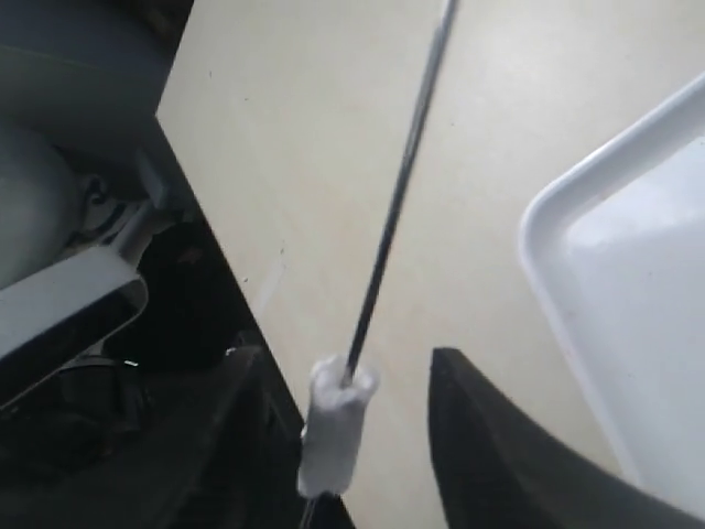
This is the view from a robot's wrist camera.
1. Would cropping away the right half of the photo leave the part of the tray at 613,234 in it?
no
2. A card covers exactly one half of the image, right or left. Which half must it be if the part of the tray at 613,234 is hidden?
right
